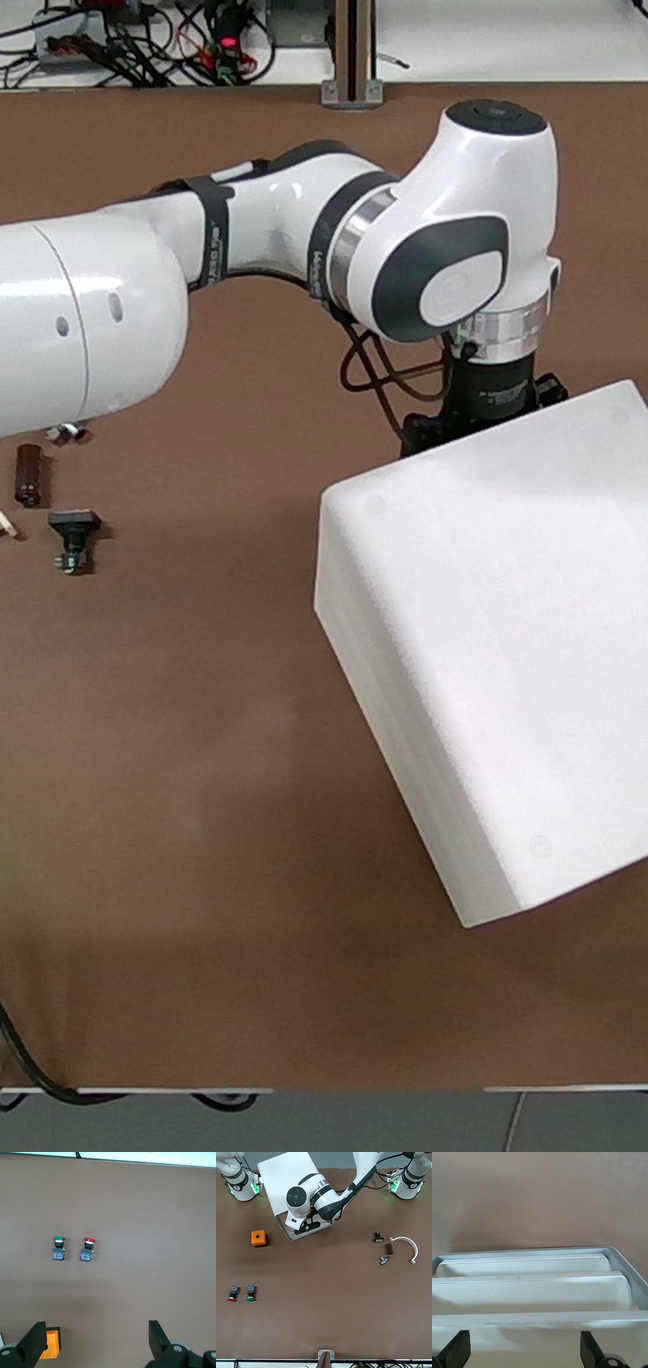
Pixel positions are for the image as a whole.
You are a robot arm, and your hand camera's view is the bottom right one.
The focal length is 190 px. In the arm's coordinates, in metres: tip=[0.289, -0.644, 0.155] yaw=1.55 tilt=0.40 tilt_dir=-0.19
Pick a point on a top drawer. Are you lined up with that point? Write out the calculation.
Top drawer: at (521, 1329)
Where the gripper would land: (525, 1339)
Gap right in the image ≈ -0.002 m
Gap up in the image ≈ 0.012 m
Image right, in the arm's axes = (cos(yaw), sin(yaw)) = (cos(1.55), sin(1.55)) = (0.021, 1.000)
Image up, in the arm's axes = (-sin(yaw), cos(yaw)) = (-1.000, 0.021)
Move = gap right × image right + gap up × image up = -0.002 × (0.021, 1.000) + 0.012 × (-1.000, 0.021) = (-0.012, -0.002) m
Goal = tip + move = (0.289, -0.644) + (-0.012, -0.002) = (0.277, -0.646) m
Length of the move = √((-0.012)² + (-0.002)²) = 0.012 m
Lined up (within 0.02 m)? 0.012 < 0.02, so yes
